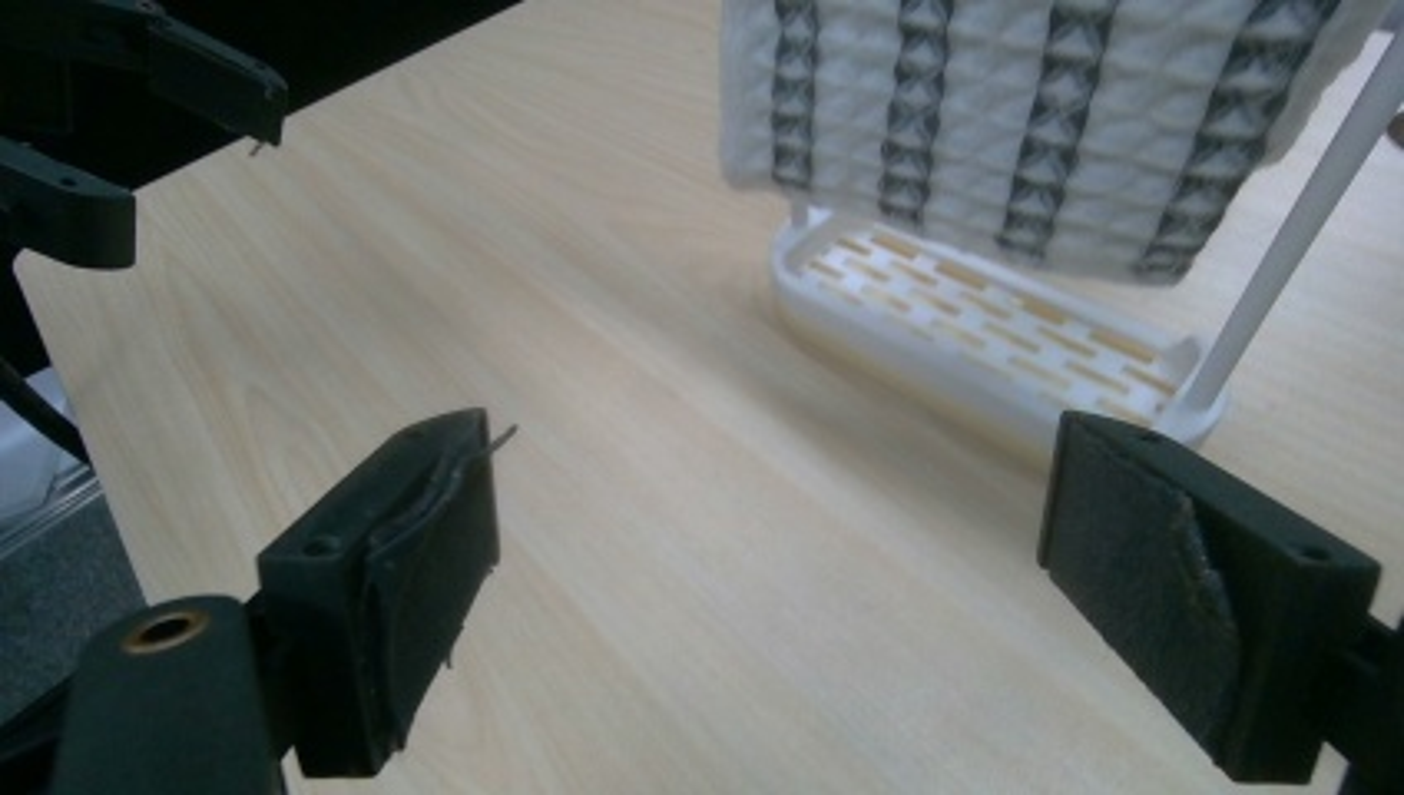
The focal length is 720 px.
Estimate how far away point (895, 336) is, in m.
0.251
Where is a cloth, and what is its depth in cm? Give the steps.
Pixel: (1044, 130)
Edge pixels: (723, 142), (1293, 142)
Apparent size = 1293 - 723 = 570 px
Real size: about 14.4 cm
Distance from the camera = focal length * real size / apparent size = 720 * 14.4 / 570 = 18.2 cm
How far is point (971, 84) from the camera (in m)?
0.178
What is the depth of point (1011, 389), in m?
0.230
